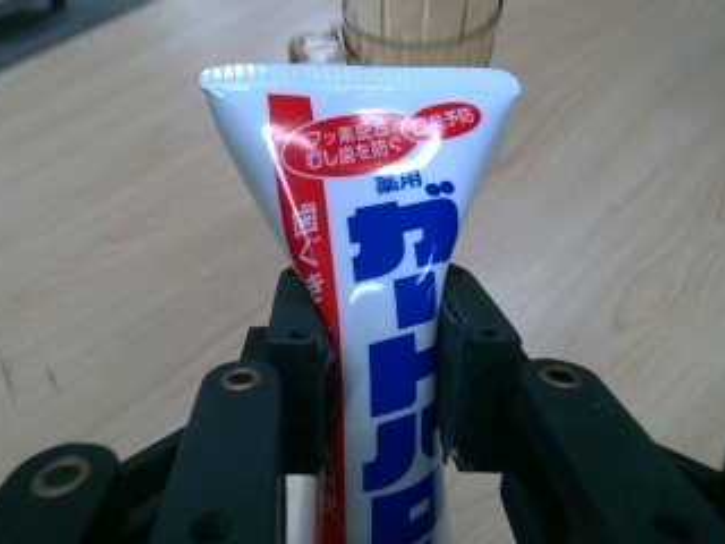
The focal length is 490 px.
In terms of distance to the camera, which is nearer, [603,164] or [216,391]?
[216,391]

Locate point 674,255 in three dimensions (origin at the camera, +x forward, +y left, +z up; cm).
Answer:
(27.8, -16.6, 0.9)

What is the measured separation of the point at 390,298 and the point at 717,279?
0.26 meters

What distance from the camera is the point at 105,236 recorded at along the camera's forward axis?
294 millimetres

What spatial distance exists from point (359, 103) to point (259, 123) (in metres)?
0.02

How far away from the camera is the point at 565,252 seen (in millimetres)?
280

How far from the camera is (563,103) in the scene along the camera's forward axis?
34.5 centimetres

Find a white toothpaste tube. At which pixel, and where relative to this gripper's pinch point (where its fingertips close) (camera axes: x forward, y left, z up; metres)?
(384,205), offset (-0.033, -0.004, 0.018)

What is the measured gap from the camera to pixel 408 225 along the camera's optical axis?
0.271ft

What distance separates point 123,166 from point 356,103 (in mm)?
302

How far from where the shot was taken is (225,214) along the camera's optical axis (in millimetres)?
301

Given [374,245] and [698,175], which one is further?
[698,175]

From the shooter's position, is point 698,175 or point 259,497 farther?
point 698,175

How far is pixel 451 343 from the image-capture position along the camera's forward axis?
8.4cm

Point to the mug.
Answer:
(422, 26)

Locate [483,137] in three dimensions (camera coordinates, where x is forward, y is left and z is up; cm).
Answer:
(8.4, -2.0, 2.2)

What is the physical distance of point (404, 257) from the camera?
8.4 centimetres

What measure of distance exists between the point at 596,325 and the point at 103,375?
0.834ft

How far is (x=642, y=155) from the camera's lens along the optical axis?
31.8 centimetres
